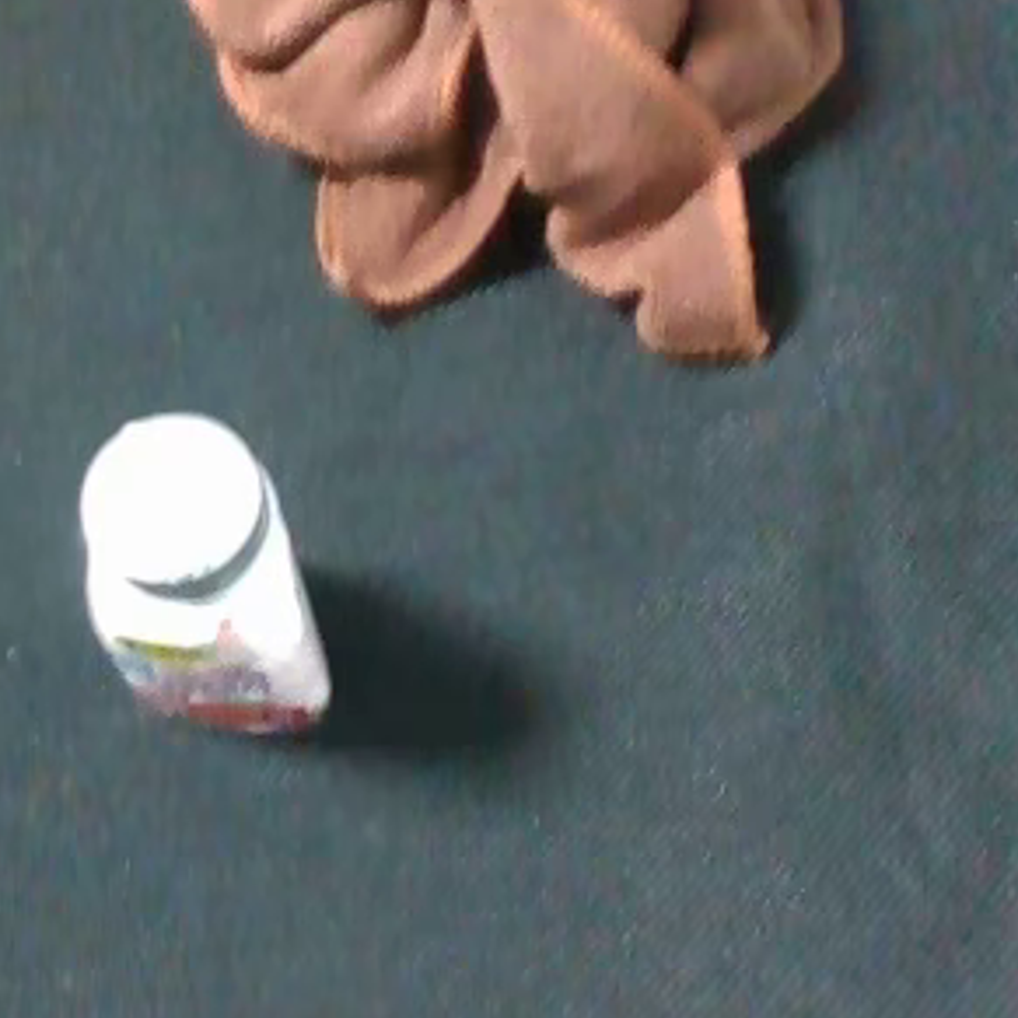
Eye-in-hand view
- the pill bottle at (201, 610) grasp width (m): 0.04
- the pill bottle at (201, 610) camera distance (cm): 37
